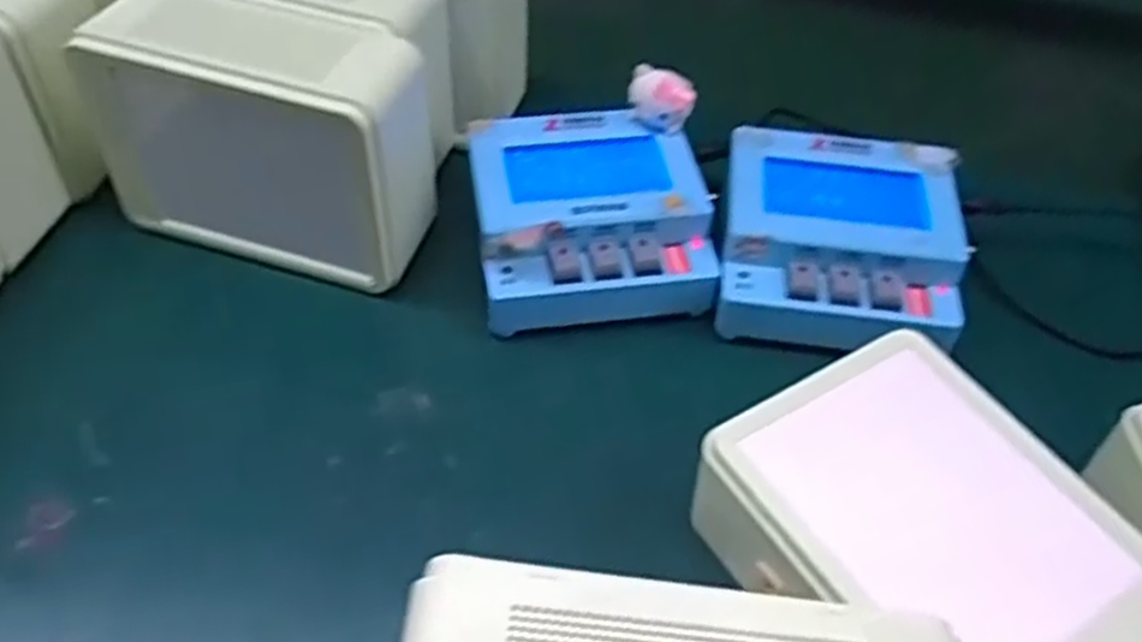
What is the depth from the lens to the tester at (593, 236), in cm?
43.9
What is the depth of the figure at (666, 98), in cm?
44.6
